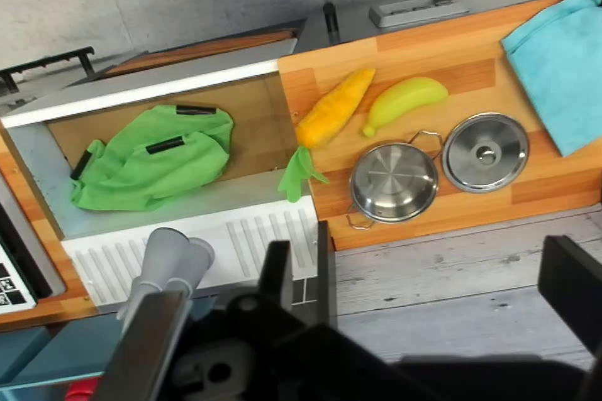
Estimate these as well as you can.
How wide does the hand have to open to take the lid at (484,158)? Somewhere near 9.3 cm.
